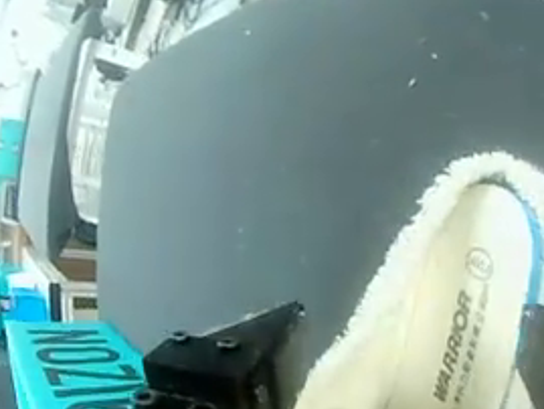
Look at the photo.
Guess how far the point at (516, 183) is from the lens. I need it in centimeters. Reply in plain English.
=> Along the camera's viewing axis, the point at (516, 183) is 12.5cm out.
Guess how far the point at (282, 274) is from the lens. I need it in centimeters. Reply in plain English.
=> Along the camera's viewing axis, the point at (282, 274) is 27.7cm out.
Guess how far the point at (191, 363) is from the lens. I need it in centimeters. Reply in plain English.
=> Along the camera's viewing axis, the point at (191, 363) is 8.3cm out.
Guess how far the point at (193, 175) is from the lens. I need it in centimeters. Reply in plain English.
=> Along the camera's viewing axis, the point at (193, 175) is 37.5cm out.
